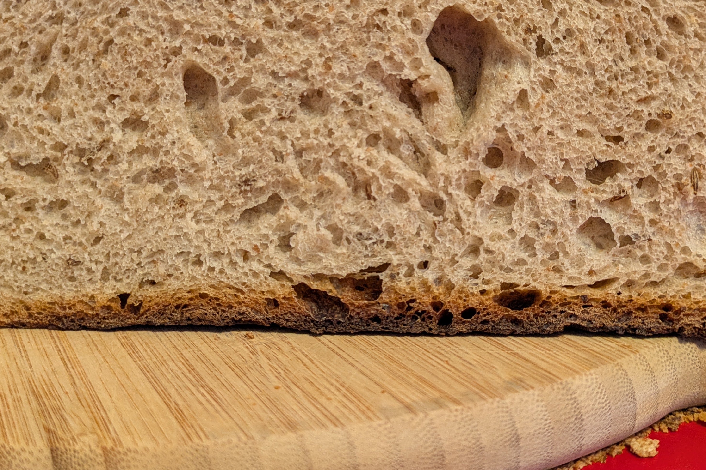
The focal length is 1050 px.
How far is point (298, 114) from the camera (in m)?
0.22
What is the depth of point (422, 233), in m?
0.22
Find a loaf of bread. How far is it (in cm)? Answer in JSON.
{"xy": [397, 85], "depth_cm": 22.0}
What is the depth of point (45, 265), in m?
0.22
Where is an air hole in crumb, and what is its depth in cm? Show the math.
Position in the image: (461, 52)
Edge pixels: (455, 6), (469, 115)
Span in pixels = sqrt((469 - 455)^2 + (115 - 6)^2) = 110 px
Physical span: about 2.3 cm
Depth = focal length * physical span / span in pixels = 1050 * 2.3 / 110 = 22.0 cm
